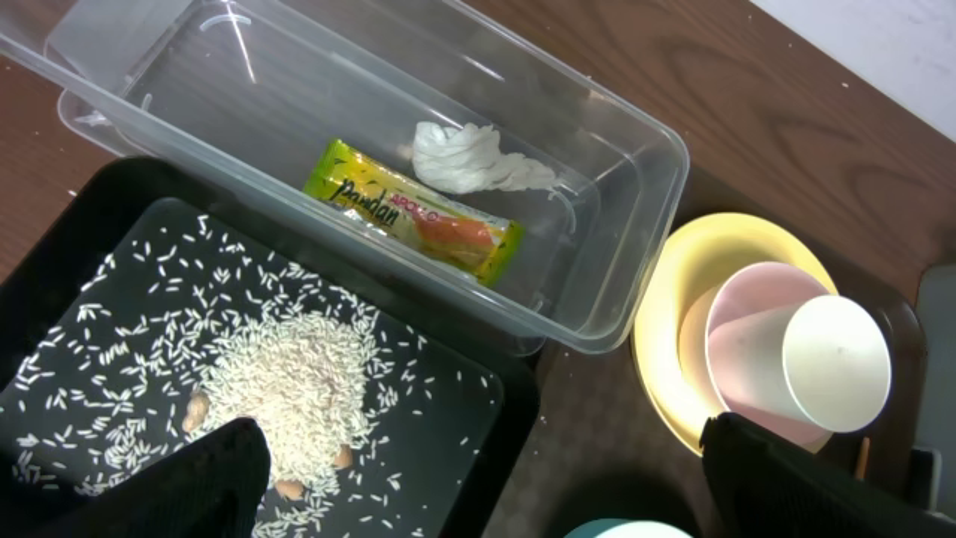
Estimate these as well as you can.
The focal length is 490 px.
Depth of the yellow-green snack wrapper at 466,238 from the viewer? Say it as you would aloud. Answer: Twelve inches
